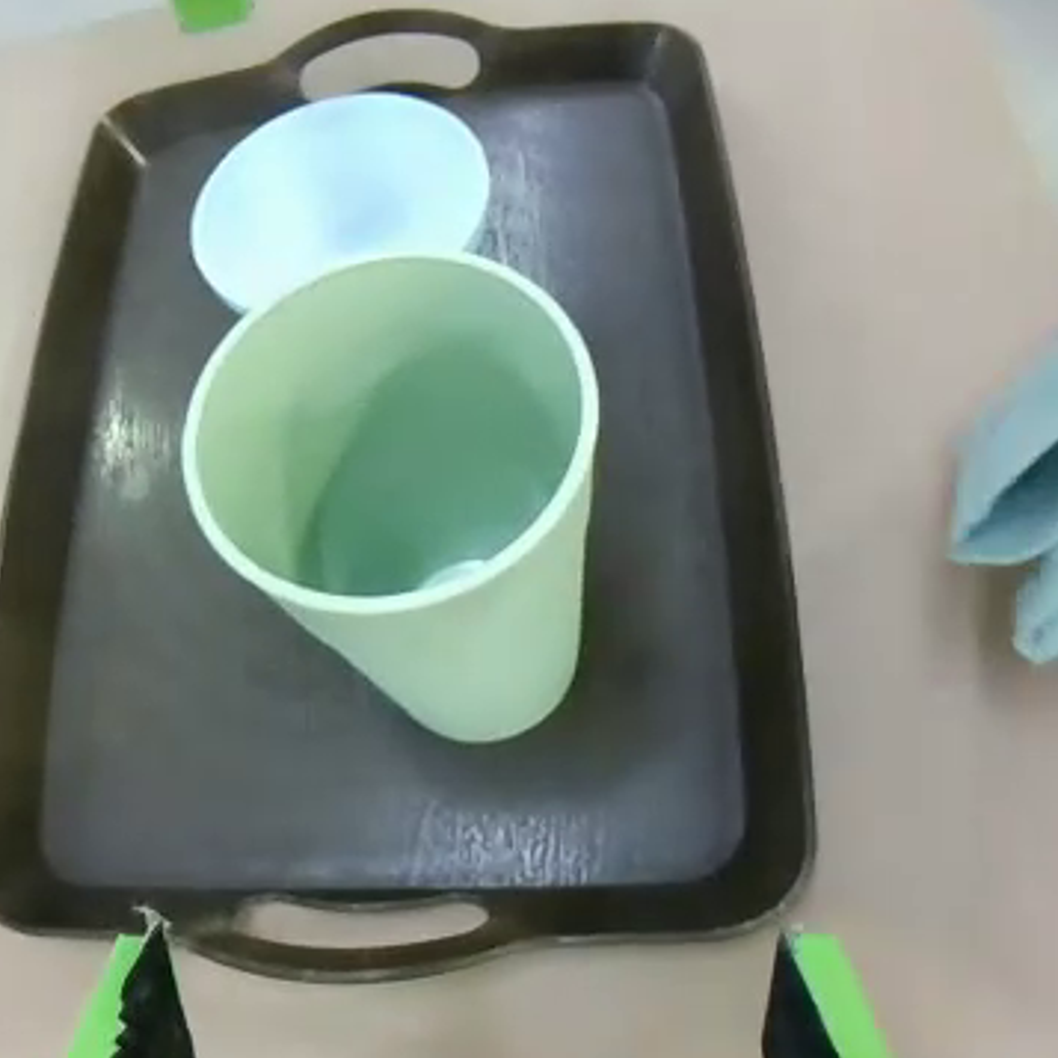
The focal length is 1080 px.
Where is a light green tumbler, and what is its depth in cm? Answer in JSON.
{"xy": [392, 425], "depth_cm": 28.5}
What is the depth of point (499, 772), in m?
0.35
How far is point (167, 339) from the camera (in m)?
0.43
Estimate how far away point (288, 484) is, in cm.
26.9
